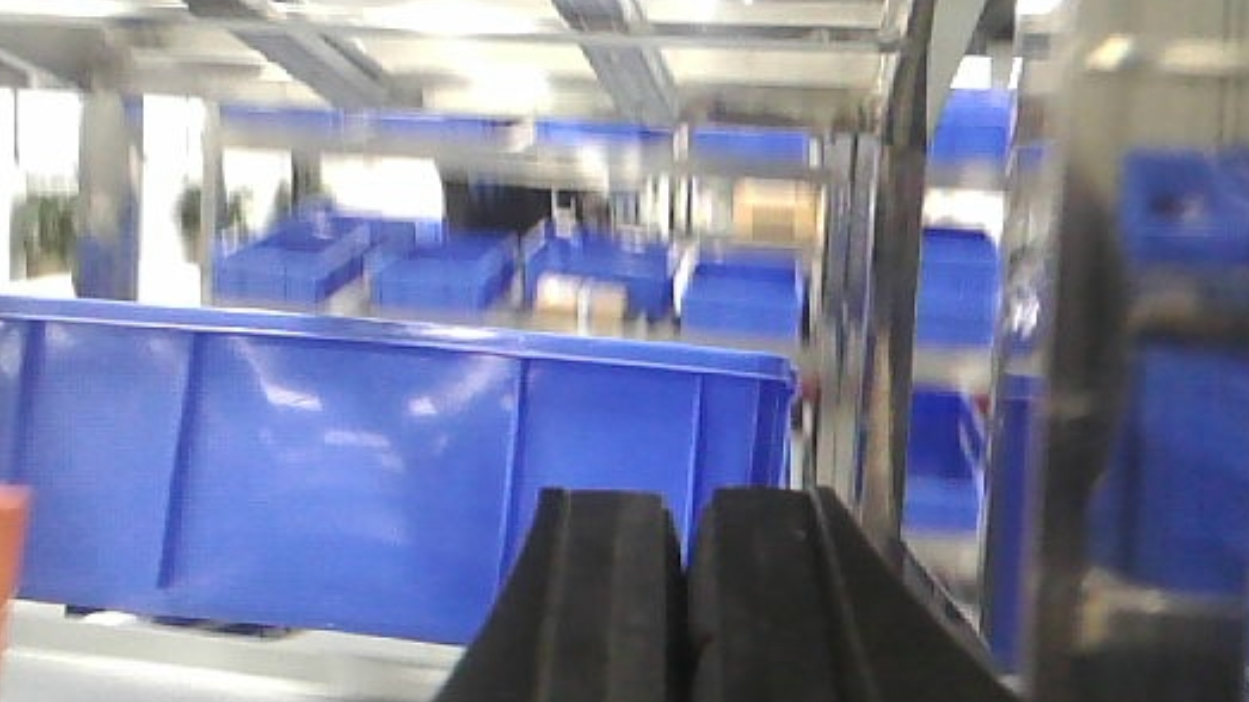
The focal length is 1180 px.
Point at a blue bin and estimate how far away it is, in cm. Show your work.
Pixel: (302, 471)
Edge pixels: (364, 630), (388, 323)
Apparent size = √((388 − 364)² + (630 − 323)²) = 308 px
Real size ≈ 16.8 cm
Depth = focal length × real size / apparent size = 1180 × 16.8 / 308 = 64.4 cm
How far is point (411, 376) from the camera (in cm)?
65.6
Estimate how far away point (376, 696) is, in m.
0.51
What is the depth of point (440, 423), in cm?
65.3
